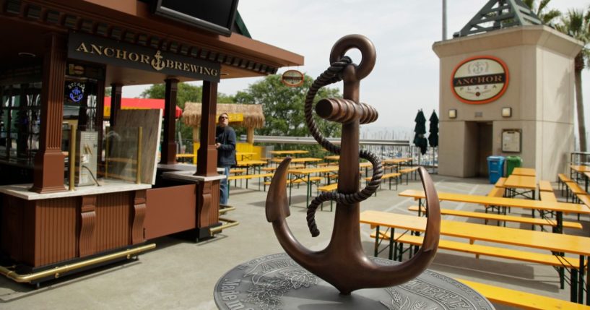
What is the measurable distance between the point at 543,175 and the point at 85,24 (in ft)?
56.3

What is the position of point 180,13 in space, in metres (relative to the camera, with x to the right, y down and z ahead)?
(-1.41, -1.74, 4.64)

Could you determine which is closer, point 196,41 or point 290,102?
point 196,41

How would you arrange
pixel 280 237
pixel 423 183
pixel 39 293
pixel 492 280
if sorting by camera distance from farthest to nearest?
pixel 492 280 → pixel 39 293 → pixel 280 237 → pixel 423 183

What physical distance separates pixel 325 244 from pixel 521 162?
12.4 meters

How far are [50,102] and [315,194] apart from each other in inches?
326

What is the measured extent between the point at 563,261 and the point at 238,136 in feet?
102

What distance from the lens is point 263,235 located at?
6.53 m

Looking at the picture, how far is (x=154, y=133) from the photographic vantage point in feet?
16.7

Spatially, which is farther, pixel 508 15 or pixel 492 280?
pixel 508 15

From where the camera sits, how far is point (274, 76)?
127ft

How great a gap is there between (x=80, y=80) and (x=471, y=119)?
598 inches

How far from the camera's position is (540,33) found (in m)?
14.7

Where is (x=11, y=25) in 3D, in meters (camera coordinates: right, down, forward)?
(-3.10, -1.42, 4.13)

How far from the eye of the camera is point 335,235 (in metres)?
2.14

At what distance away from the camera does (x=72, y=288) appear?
4.12 meters

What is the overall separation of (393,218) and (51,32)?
15.4 ft

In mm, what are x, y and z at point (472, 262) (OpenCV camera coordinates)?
(2658, 1610, 5633)

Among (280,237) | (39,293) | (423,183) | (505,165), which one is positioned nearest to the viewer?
(423,183)

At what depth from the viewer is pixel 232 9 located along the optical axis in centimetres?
528

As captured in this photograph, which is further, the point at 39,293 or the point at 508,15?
the point at 508,15

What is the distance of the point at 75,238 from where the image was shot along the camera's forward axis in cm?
443

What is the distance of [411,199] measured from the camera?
36.6 ft
